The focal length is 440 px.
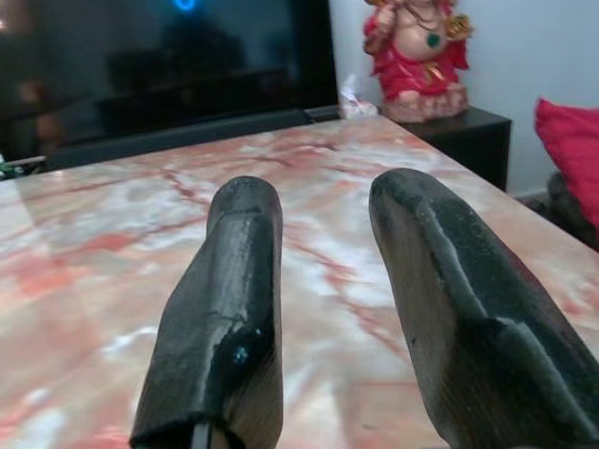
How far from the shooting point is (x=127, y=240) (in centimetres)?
47.4

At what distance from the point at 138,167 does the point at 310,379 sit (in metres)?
0.607

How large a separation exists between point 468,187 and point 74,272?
1.355ft

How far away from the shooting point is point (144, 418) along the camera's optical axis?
63mm

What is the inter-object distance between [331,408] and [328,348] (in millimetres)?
46

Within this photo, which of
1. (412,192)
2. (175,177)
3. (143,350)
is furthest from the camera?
(175,177)

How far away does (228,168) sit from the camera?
2.171 feet

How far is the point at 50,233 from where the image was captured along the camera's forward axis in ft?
1.735

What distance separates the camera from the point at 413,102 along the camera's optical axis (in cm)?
133.0

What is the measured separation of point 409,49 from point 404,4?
125 millimetres

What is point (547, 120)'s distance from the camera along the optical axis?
0.902 m

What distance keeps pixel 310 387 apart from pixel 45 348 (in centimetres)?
20.8

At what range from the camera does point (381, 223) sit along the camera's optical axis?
101mm

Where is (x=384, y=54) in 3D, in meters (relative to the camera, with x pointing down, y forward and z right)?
(-0.517, 1.318, 0.257)

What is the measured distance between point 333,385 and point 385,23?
1226 mm

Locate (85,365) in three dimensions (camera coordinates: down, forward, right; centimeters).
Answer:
(9.7, 29.8, -14.8)

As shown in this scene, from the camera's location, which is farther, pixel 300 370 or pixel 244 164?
pixel 244 164

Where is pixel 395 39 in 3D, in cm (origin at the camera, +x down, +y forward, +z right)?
(-55.6, 129.9, 28.6)

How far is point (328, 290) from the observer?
1.100 feet

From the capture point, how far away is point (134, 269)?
16.19 inches

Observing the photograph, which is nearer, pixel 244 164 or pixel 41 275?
pixel 41 275

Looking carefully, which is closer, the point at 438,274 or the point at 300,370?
the point at 438,274

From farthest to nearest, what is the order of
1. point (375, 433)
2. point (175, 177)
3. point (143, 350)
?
point (175, 177), point (143, 350), point (375, 433)
